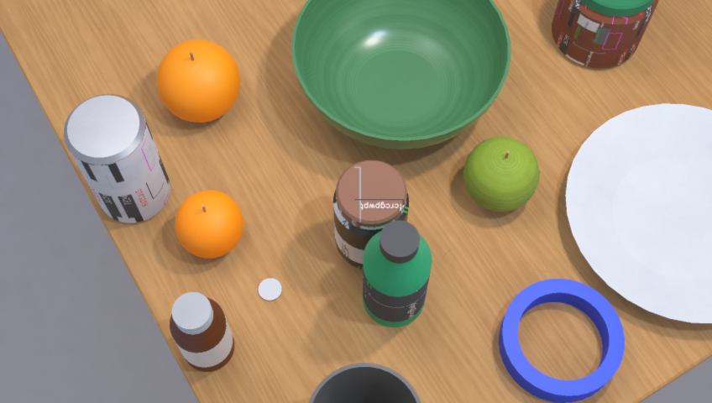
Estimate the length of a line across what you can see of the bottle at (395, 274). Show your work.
Actual size ≈ 5.2 cm
Endpoints: (363, 274), (429, 274)
Apparent size = 429 - 363 = 66 px
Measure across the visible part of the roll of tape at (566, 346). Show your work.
Actual size ≈ 10.0 cm
Endpoints: (516, 296), (604, 384)
Apparent size = √((604 - 516)² + (384 - 296)²) = 124 px
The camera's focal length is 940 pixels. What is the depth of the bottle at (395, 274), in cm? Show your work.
Distance from the camera = focal length × actual size / apparent size = 940 × 5.2 / 66 = 74.1 cm
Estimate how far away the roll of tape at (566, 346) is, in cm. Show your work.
Distance from the camera = focal length × actual size / apparent size = 940 × 10.0 / 124 = 75.8 cm
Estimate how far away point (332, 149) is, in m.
0.890
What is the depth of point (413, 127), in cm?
89.3
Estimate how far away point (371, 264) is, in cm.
73.3
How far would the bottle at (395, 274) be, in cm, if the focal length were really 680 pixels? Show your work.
Distance from the camera = focal length × actual size / apparent size = 680 × 5.2 / 66 = 53.6 cm
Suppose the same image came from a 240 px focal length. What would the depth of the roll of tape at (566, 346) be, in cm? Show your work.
Distance from the camera = focal length × actual size / apparent size = 240 × 10.0 / 124 = 19.4 cm
